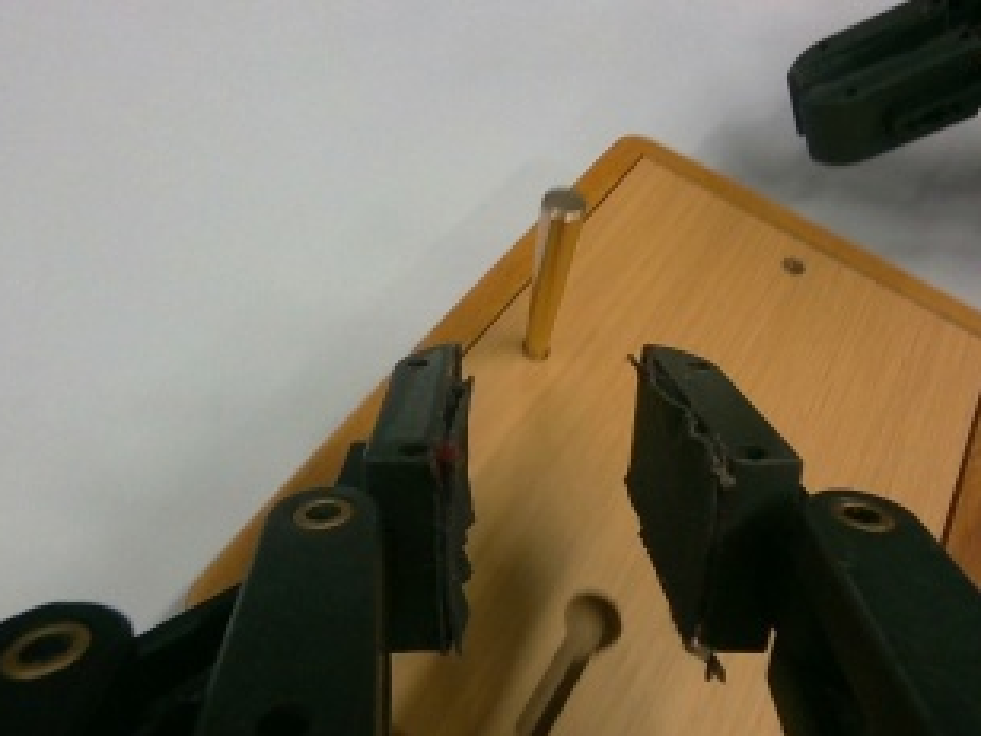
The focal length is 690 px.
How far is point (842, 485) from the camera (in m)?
0.14
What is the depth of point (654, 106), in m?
0.25
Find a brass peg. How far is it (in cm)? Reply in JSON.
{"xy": [552, 272], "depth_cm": 13.9}
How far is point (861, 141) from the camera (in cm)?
18.0
